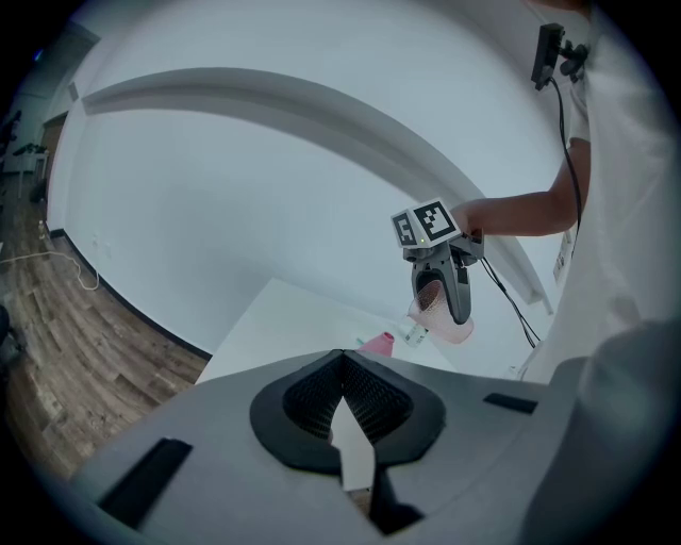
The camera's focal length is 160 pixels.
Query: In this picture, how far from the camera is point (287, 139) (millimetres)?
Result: 527 millimeters
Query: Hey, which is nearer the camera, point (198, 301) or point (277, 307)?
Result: Point (277, 307)
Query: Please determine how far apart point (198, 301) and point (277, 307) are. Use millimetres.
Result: 600 millimeters
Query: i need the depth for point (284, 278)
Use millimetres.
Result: 684 millimeters
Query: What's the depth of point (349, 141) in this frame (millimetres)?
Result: 557 millimeters
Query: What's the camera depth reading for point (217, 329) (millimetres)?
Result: 718 millimeters
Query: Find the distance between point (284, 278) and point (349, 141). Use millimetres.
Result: 653 millimeters
